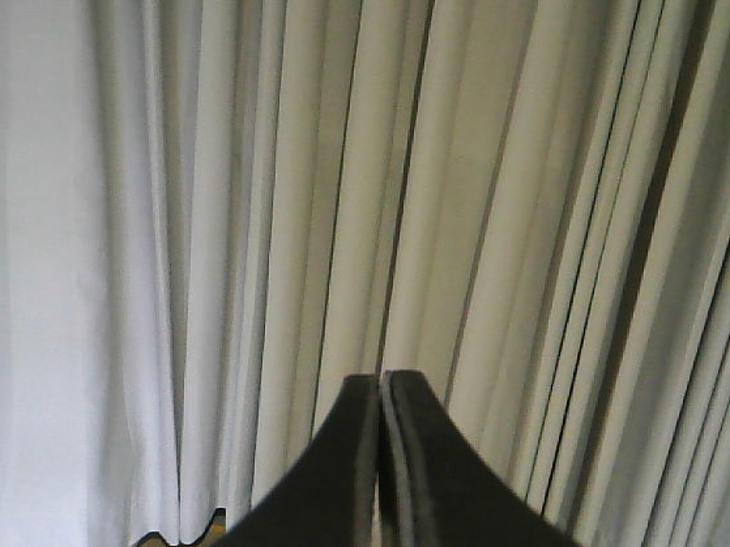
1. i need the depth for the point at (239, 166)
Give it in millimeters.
About 1088 mm
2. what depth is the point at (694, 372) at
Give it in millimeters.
About 1155 mm
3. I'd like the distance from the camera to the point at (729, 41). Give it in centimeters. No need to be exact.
About 95 cm
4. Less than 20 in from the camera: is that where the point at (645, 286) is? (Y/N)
N
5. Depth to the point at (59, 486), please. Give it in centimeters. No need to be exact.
About 112 cm
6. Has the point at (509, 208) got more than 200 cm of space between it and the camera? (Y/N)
N
